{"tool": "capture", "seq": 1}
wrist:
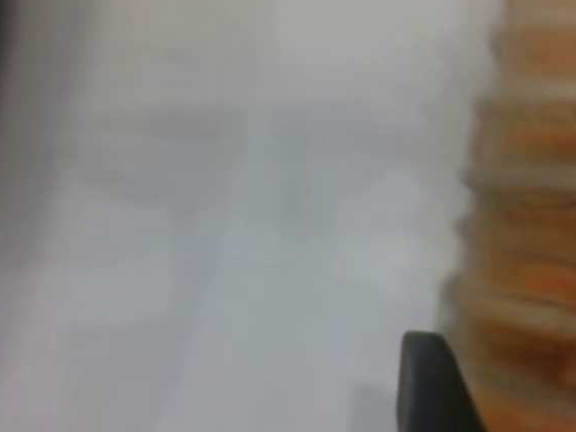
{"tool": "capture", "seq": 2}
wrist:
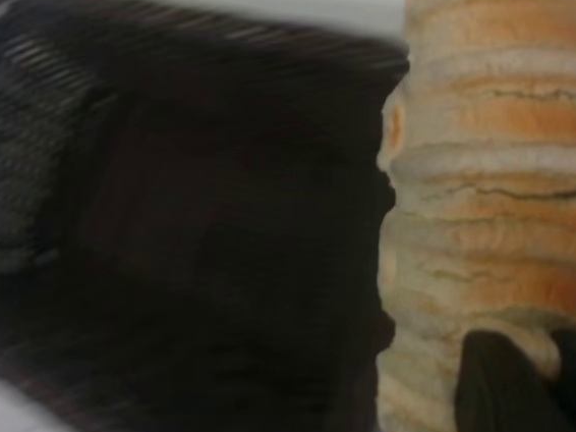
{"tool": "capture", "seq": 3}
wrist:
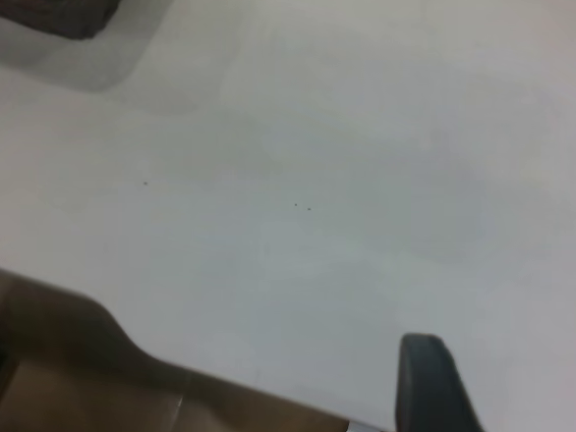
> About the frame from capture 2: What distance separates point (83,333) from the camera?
38.4 centimetres.
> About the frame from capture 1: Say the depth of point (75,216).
23.1 centimetres.
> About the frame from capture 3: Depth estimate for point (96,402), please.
133.9 centimetres.
